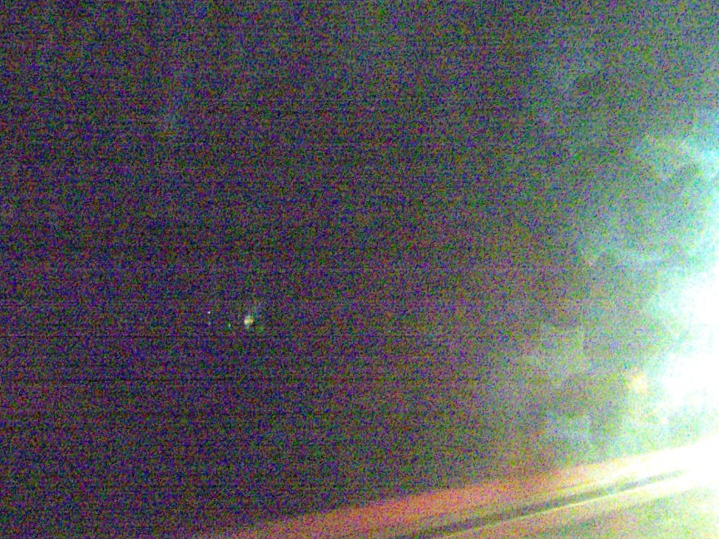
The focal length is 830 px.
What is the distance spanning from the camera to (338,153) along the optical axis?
11368 millimetres

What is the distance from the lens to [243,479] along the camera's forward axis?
29.9m

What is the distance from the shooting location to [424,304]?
8983 millimetres

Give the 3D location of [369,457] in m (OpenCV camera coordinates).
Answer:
(0.09, 1.70, 7.65)

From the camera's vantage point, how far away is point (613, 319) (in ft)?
39.0

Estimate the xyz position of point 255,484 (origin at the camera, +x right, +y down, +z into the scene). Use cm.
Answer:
(-371, 737, 2877)

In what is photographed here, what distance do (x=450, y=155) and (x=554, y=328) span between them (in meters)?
6.35

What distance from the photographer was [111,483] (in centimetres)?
1676

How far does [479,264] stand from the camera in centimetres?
879

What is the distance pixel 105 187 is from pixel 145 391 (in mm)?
7983

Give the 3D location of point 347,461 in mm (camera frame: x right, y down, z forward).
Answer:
(-120, 1877, 8313)

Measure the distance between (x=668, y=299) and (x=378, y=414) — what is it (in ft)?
15.9

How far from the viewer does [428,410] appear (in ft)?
27.3

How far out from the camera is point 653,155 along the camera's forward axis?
4971cm

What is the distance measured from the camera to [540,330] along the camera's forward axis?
903 cm

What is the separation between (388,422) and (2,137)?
27.0ft

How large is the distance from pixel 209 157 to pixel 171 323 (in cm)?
297

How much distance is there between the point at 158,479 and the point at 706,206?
46185 mm
